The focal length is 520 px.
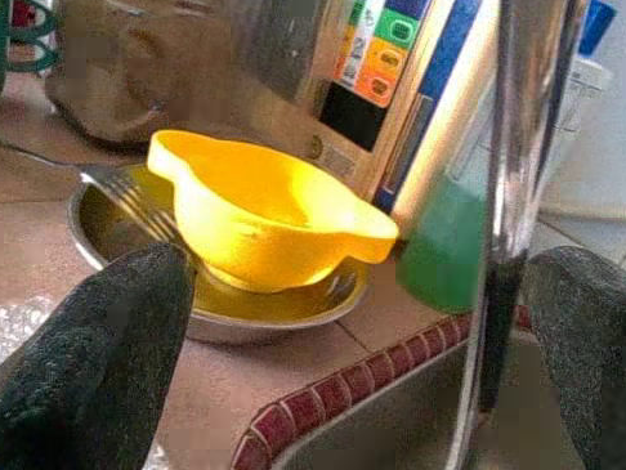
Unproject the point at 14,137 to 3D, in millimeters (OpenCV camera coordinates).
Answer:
(-205, -67, 353)

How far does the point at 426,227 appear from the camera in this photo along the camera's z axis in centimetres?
33.5

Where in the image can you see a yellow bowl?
(267,213)

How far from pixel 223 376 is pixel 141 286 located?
6.45 inches

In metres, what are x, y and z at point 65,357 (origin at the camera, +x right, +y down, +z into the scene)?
(-0.029, 0.015, 0.061)

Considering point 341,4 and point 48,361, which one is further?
point 341,4

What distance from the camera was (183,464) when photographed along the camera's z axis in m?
0.186

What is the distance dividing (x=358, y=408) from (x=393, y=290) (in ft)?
0.339

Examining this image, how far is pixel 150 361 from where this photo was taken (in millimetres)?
78

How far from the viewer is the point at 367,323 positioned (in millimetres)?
303

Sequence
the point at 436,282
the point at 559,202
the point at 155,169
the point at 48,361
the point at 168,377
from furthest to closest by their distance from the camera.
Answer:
the point at 559,202 → the point at 436,282 → the point at 155,169 → the point at 168,377 → the point at 48,361

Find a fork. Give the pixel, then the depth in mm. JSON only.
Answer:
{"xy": [134, 198], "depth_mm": 288}

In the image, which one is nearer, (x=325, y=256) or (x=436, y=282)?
(x=325, y=256)

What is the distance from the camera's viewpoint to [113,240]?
0.901 ft

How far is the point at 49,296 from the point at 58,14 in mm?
238

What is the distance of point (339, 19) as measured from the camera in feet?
1.170

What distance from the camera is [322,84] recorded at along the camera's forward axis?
37.6cm

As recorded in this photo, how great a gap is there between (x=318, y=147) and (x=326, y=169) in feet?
0.059

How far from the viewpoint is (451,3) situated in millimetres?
313
